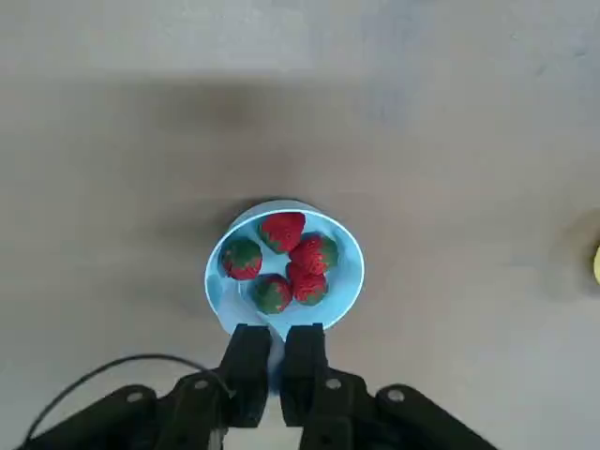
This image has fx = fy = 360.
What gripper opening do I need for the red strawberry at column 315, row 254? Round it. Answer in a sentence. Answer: It measures about 3 cm.
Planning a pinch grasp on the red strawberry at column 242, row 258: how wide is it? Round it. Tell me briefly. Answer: About 3 cm across.
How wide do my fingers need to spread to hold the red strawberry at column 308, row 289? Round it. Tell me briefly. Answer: About 3 cm.
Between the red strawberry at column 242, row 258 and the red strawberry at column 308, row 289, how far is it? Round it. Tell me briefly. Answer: About 6 cm apart.
